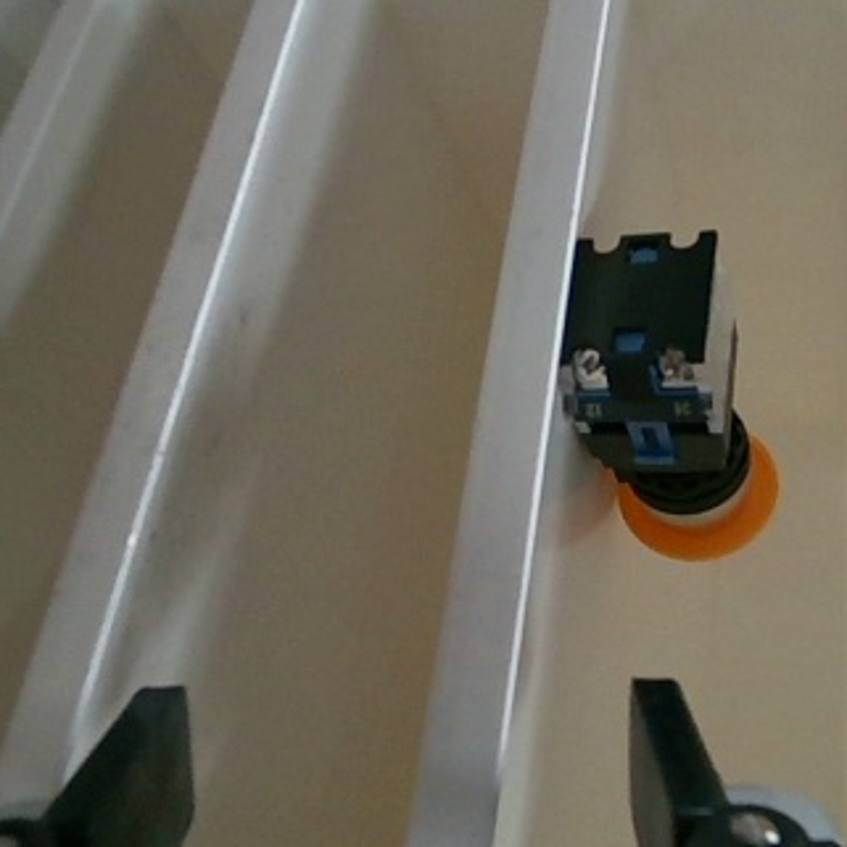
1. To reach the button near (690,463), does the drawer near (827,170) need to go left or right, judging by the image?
Left.
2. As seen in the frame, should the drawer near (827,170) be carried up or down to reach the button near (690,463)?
Down.
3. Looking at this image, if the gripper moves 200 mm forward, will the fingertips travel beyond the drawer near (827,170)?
Yes.
